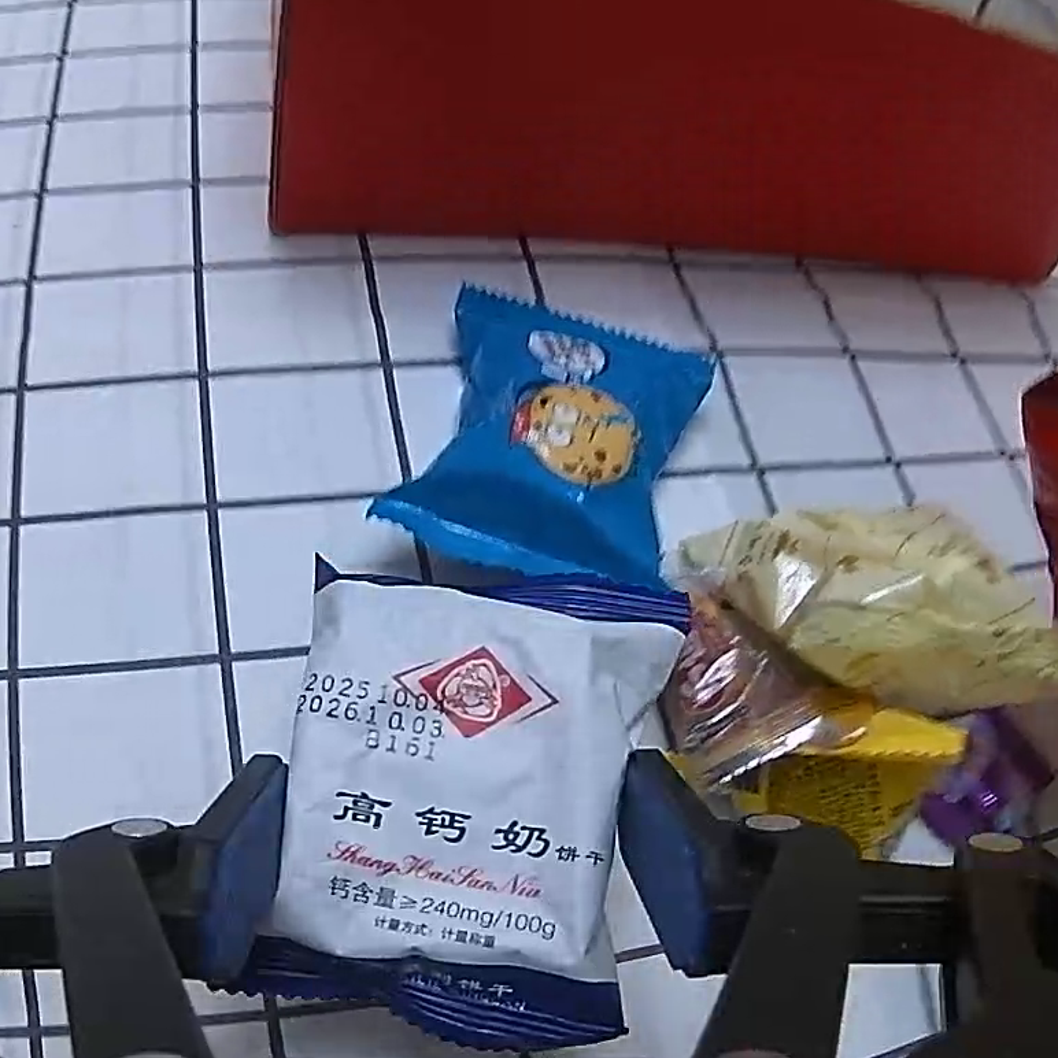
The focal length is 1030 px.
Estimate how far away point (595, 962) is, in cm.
13.6
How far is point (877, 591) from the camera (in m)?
0.19
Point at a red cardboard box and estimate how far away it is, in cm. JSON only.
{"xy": [812, 48], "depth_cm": 23.4}
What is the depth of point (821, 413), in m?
0.28
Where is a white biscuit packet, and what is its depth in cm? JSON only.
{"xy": [462, 735], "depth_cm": 14.9}
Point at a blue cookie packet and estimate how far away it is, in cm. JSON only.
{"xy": [576, 414], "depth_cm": 22.3}
